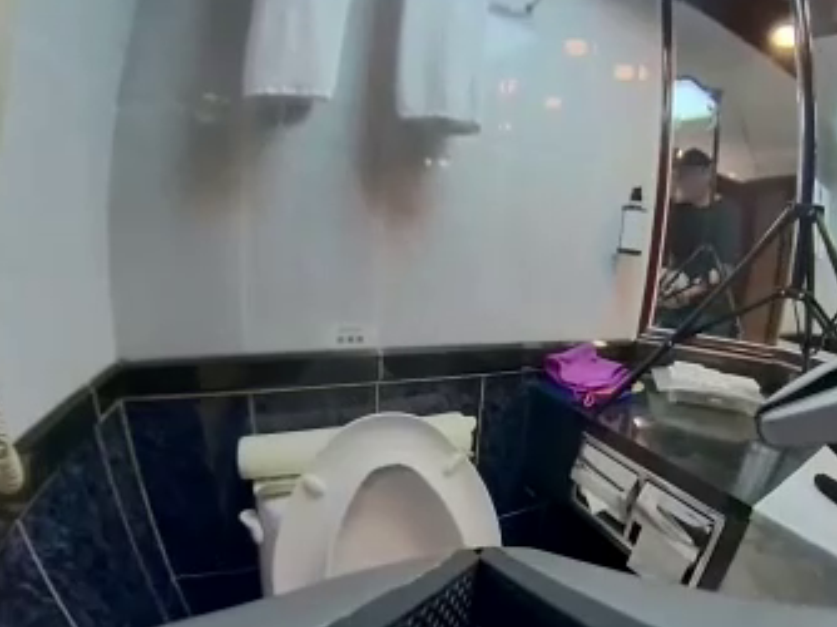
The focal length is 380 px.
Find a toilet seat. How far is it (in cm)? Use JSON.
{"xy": [389, 490], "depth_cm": 54.7}
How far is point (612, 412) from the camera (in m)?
0.732
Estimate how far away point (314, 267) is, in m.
0.604
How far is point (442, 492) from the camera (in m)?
0.578
